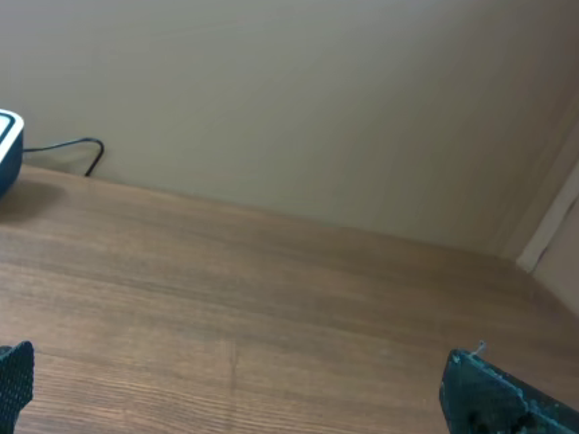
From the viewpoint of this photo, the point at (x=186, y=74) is 555mm away.
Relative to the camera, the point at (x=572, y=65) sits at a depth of 637mm.
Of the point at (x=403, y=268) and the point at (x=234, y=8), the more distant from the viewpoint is the point at (x=403, y=268).
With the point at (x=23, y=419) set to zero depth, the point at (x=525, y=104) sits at 394mm.
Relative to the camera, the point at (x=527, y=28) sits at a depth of 604mm.
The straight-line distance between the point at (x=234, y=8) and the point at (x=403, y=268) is 404mm.
